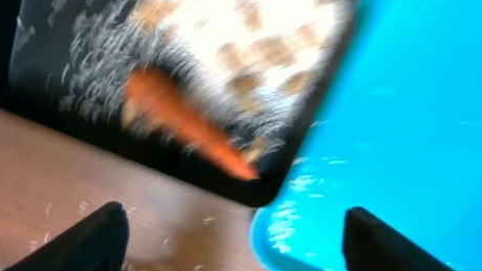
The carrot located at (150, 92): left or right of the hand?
Left
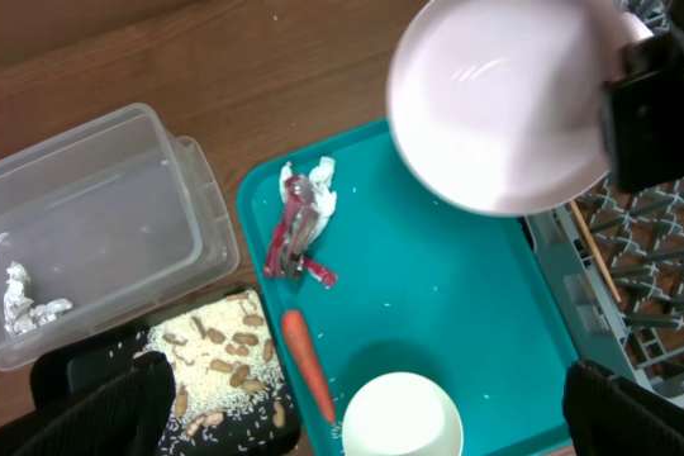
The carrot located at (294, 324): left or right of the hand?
Left
